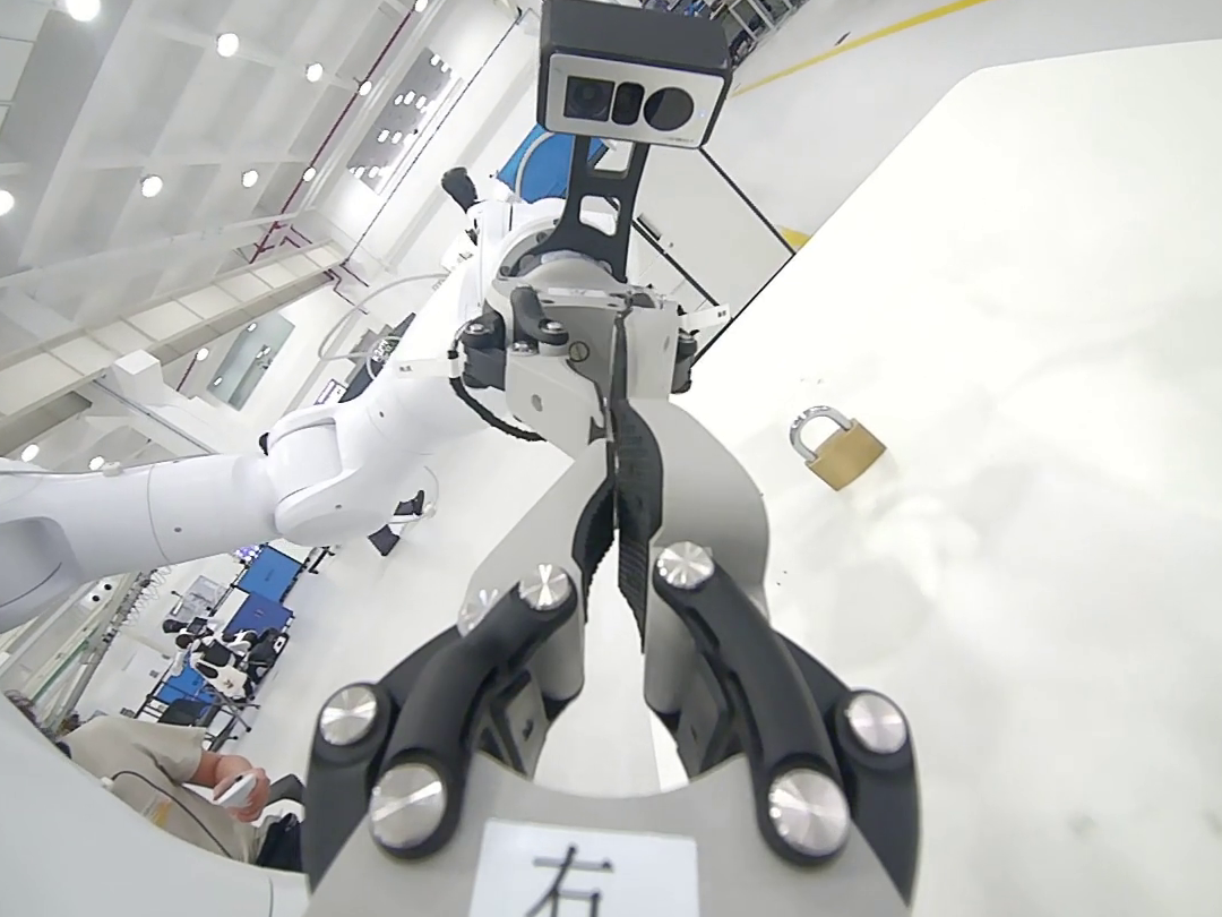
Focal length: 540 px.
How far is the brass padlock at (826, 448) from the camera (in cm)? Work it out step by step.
Actual span ≈ 4.3 cm
Edges: (808, 467), (855, 420)
Span in the image = √((855 − 808)² + (467 − 420)²) = 66 px
Depth = focal length × actual span / span in the image = 540 × 4.3 / 66 = 35.2 cm
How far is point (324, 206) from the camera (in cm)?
588.4
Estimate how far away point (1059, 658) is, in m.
0.216
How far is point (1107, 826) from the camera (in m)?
0.173
